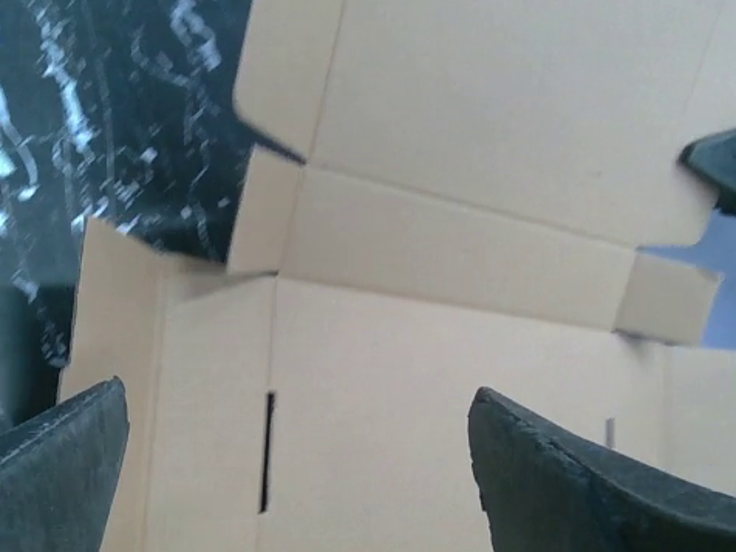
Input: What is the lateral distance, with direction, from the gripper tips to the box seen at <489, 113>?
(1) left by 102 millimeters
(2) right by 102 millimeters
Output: 2
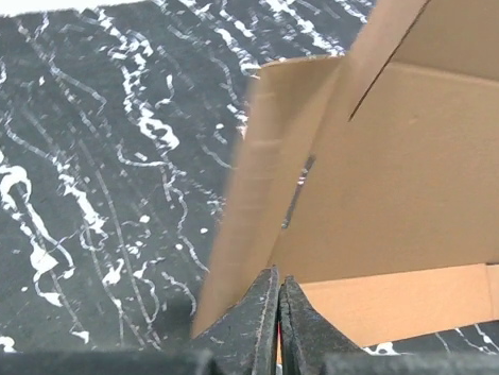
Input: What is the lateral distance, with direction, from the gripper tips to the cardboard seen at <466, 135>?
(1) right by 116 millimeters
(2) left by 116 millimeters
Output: 1
